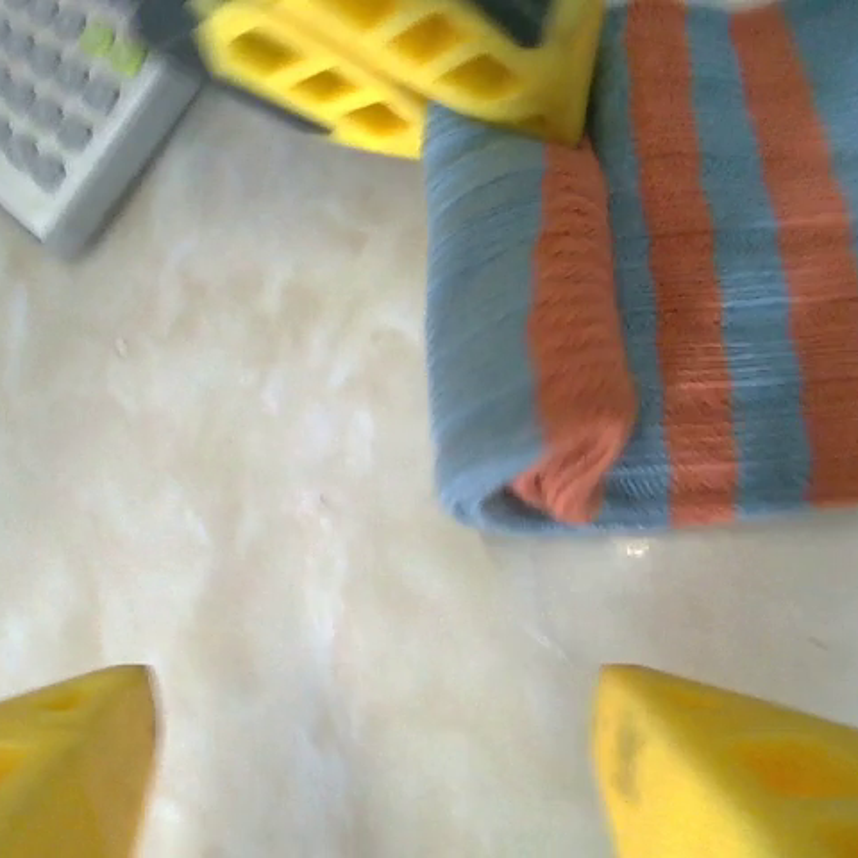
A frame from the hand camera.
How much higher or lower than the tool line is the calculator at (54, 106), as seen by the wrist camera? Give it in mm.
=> up by 71
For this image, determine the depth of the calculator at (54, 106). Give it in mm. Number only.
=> 179
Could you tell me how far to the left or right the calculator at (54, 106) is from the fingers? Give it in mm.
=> left by 81
